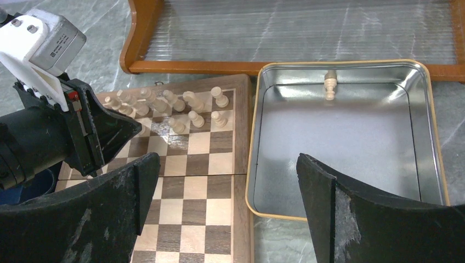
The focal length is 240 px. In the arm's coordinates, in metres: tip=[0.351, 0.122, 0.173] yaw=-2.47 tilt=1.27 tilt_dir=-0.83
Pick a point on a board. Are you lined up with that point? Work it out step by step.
Board: pixel (197, 231)
Where the gripper would land if it went straight down: (262, 194)
Gap right in the image ~ -0.076 m
Gap up in the image ~ -0.043 m
Image right, in the arm's axes = (cos(yaw), sin(yaw)) = (cos(-2.47), sin(-2.47)) = (-0.783, -0.622)
Image up, in the arm's axes = (-sin(yaw), cos(yaw)) = (0.622, -0.783)
Move = gap right * image right + gap up * image up = -0.076 * (-0.783, -0.622) + (-0.043) * (0.622, -0.783) = (0.033, 0.081) m
Target = tip + move = (0.351, 0.122) + (0.033, 0.081) = (0.384, 0.203) m
Distance to move = sqrt(0.033**2 + 0.081**2) = 0.087 m
Lined up (within 0.02 m)? 0.087 >= 0.02, so no
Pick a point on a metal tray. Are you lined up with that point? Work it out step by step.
Metal tray: pixel (367, 131)
Where the gripper would land if it went straight down: (262, 194)
Gap right in the image ~ 0.133 m
Gap up in the image ~ 0.071 m
Image right, in the arm's axes = (cos(yaw), sin(yaw)) = (cos(-2.47), sin(-2.47)) = (-0.783, -0.622)
Image up, in the arm's axes = (-sin(yaw), cos(yaw)) = (0.622, -0.783)
Move = gap right * image right + gap up * image up = 0.133 * (-0.783, -0.622) + 0.071 * (0.622, -0.783) = (-0.060, -0.138) m
Target = tip + move = (0.351, 0.122) + (-0.060, -0.138) = (0.291, -0.016) m
Distance to move = sqrt((-0.060)**2 + (-0.138)**2) = 0.150 m
Lined up (within 0.02 m)? 0.150 >= 0.02, so no
